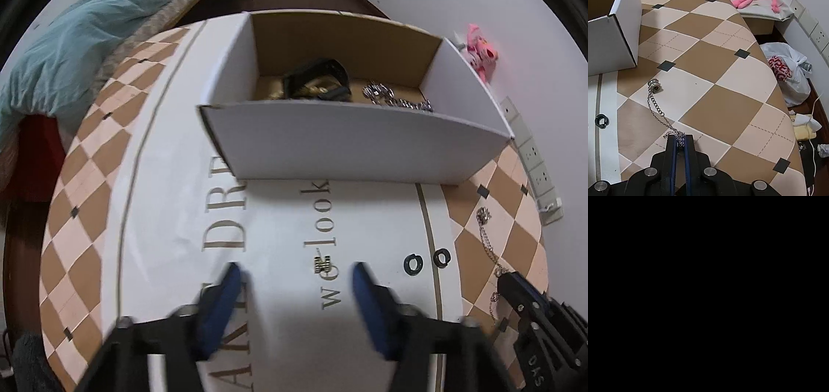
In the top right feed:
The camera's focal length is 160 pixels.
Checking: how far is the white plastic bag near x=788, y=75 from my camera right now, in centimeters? The depth is 52 centimeters.
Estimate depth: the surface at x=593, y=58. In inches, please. It's about 5 inches away.
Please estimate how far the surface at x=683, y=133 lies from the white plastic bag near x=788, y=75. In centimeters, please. Straight line: 51 centimeters.
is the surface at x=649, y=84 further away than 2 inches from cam yes
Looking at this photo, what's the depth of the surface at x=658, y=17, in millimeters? It's 195 millimeters away.
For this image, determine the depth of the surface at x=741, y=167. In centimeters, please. Around 12 centimeters.
